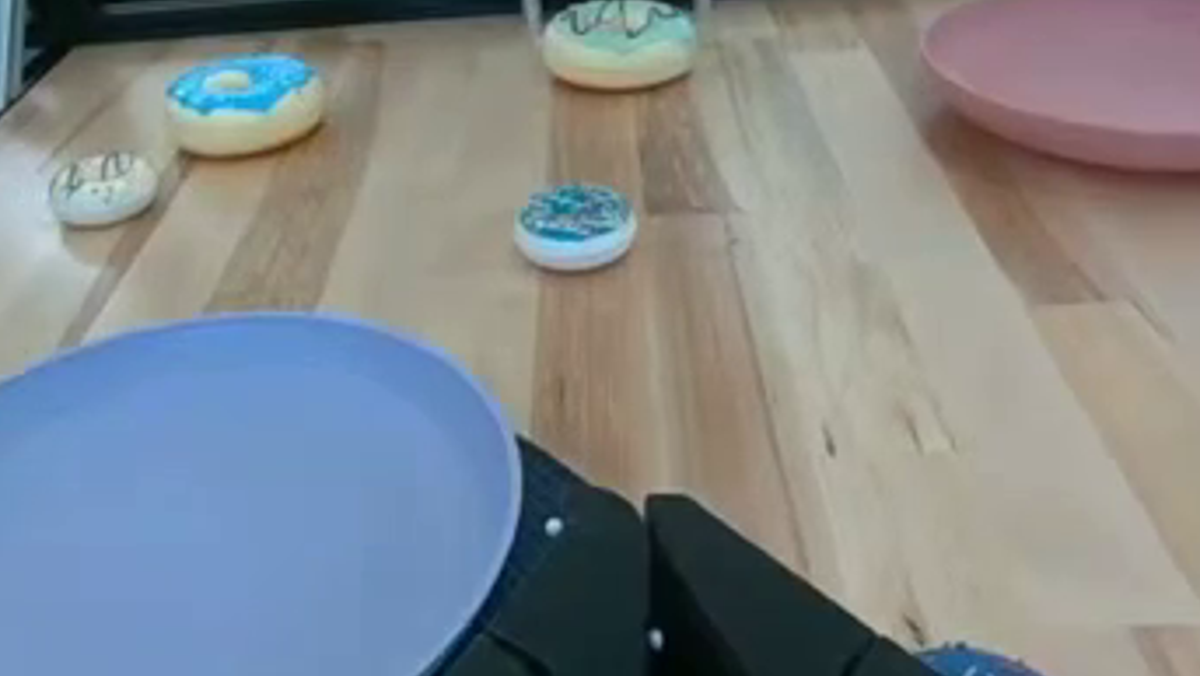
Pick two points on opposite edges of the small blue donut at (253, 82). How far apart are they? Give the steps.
Physical size ≈ 7.3 cm
Opposite edges: (172, 87), (312, 79)
Apparent size = √((312 − 172)² + (87 − 79)²) = 140 px
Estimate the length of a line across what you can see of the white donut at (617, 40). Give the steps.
Physical size ≈ 8.1 cm
Opposite edges: (544, 43), (694, 43)
Apparent size = 694 − 544 = 150 px
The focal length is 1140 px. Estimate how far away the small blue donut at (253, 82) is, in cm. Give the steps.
Depth = focal length × physical size ÷ apparent size = 1140 × 7.3 ÷ 140 = 59.4 cm
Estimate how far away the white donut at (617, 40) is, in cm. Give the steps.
Depth = focal length × physical size ÷ apparent size = 1140 × 8.1 ÷ 150 = 61.6 cm
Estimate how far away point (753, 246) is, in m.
0.46
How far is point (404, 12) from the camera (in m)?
0.73
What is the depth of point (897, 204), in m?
0.47
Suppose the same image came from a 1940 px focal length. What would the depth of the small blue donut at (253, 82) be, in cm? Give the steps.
Depth = focal length × physical size ÷ apparent size = 1940 × 7.3 ÷ 140 = 101.2 cm
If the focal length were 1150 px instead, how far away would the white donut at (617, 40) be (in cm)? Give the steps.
Depth = focal length × physical size ÷ apparent size = 1150 × 8.1 ÷ 150 = 62.1 cm
